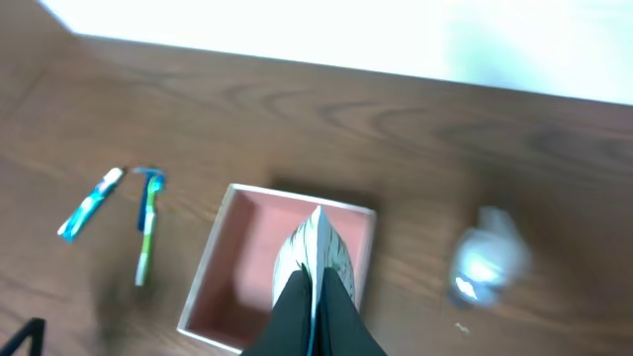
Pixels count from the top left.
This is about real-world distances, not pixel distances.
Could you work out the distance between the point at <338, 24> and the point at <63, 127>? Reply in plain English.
Straight line: 612 millimetres.
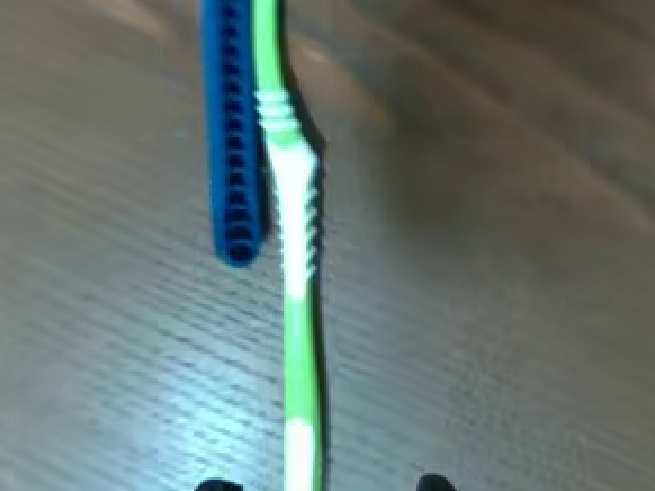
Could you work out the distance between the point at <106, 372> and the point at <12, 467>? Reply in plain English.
Straight line: 41 millimetres.
